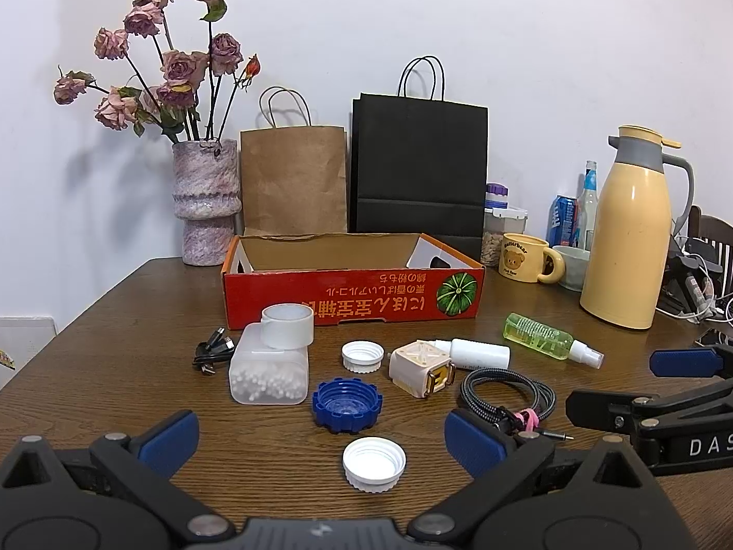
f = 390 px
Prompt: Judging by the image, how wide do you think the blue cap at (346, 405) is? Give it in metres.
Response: ~0.054 metres

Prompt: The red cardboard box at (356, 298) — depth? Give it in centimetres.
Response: ~45.7 centimetres

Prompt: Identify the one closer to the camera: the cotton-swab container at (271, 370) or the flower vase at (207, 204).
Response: the cotton-swab container

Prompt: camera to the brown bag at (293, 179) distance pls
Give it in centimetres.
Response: ~70.7 centimetres

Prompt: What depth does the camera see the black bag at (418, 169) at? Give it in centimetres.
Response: ~66.3 centimetres

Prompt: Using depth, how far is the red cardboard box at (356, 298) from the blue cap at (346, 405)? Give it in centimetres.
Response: ~18.3 centimetres

